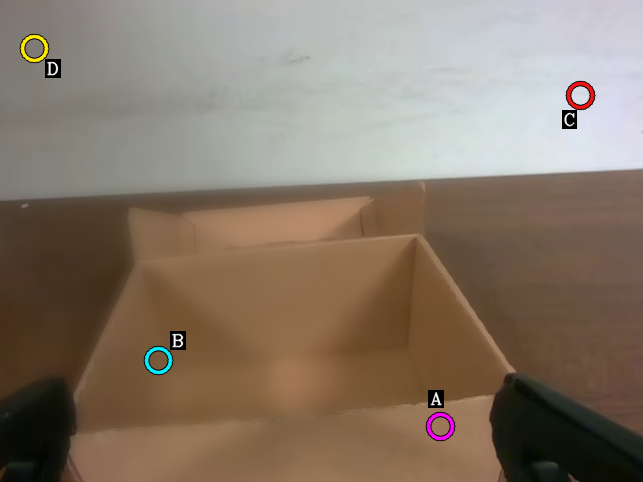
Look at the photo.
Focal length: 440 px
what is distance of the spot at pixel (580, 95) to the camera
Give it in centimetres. around 57.2 centimetres
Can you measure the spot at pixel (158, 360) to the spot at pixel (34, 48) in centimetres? around 48.8 centimetres
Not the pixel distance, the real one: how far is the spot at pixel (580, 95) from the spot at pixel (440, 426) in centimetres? around 54.6 centimetres
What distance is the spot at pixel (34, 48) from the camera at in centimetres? around 53.7 centimetres
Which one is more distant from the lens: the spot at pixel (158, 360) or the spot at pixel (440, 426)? the spot at pixel (158, 360)
